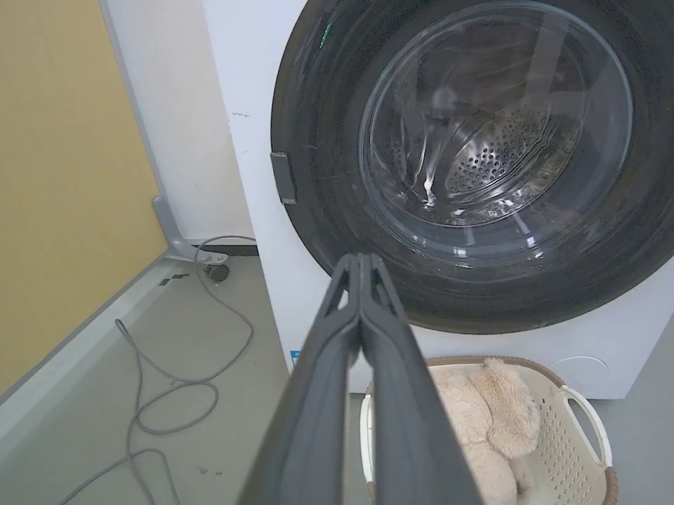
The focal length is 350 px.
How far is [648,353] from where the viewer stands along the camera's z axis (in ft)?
1.621

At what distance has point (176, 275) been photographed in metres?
1.143

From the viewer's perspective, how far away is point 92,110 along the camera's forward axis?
833mm

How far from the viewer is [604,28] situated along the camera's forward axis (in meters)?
0.295

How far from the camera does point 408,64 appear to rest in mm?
361

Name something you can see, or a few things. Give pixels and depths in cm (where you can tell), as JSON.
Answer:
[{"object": "yellow wall", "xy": [27, 211], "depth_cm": 71.9}, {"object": "washing machine", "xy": [250, 175], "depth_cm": 43.6}, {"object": "white basket", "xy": [581, 420]}]

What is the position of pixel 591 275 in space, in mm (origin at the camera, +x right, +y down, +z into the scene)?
(317, 29, 397)

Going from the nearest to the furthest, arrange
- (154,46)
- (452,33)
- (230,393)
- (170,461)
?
(452,33)
(170,461)
(230,393)
(154,46)

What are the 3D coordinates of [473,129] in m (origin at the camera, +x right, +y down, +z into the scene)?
(0.169, -0.153, 0.407)

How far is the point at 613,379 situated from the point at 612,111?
448mm

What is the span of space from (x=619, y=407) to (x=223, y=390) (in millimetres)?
768

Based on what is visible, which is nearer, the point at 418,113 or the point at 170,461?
the point at 418,113

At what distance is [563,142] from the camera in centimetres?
39.2

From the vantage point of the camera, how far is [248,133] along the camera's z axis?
0.408 metres

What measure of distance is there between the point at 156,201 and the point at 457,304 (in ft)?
3.083

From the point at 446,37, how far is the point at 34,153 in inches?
32.19

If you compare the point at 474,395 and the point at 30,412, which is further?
the point at 30,412

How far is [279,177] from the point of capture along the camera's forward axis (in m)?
0.394
